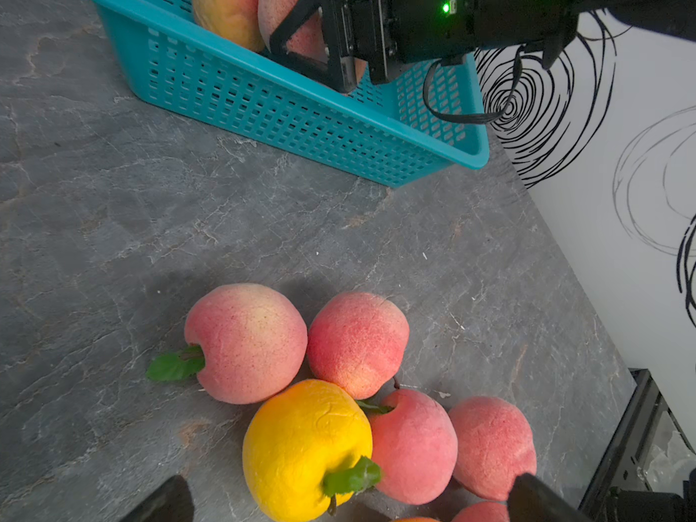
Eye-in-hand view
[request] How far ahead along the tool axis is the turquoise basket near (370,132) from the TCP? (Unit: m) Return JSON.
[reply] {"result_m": 0.255}
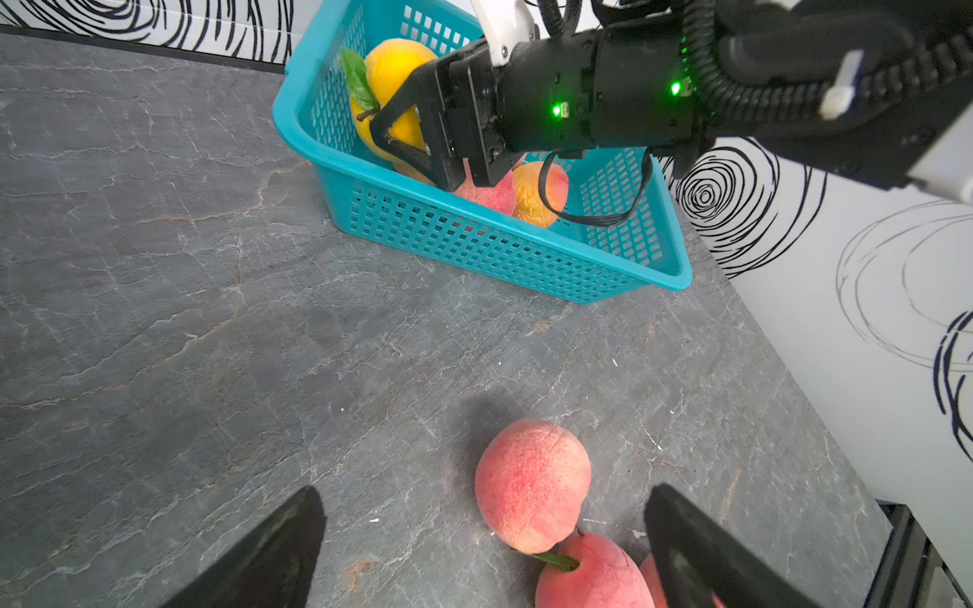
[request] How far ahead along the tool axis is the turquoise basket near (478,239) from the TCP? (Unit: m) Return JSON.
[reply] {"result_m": 0.209}
